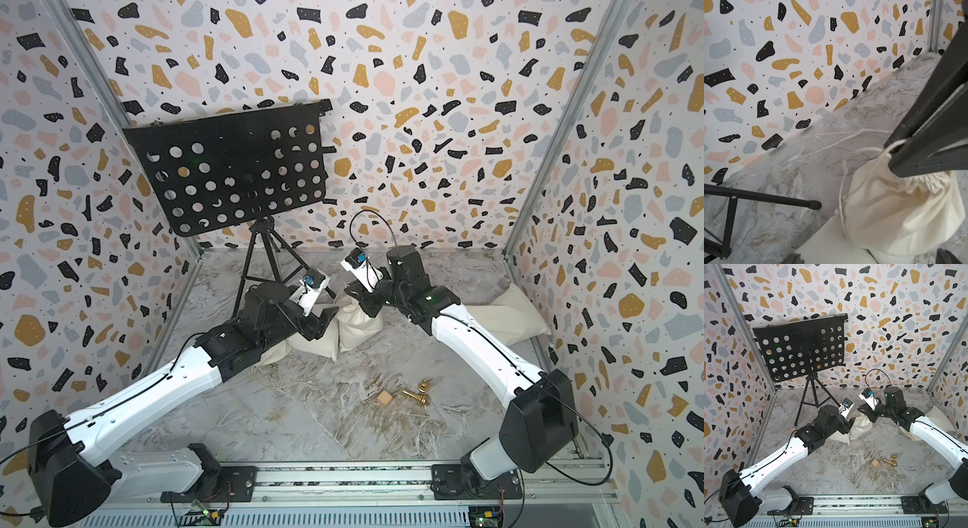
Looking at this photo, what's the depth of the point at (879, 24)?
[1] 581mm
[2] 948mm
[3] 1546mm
1
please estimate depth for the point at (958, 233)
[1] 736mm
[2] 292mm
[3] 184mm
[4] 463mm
2
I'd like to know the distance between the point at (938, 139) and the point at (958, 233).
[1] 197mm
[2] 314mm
2
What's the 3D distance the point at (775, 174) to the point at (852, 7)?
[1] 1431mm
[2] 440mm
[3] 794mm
2
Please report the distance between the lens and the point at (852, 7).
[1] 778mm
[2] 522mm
2
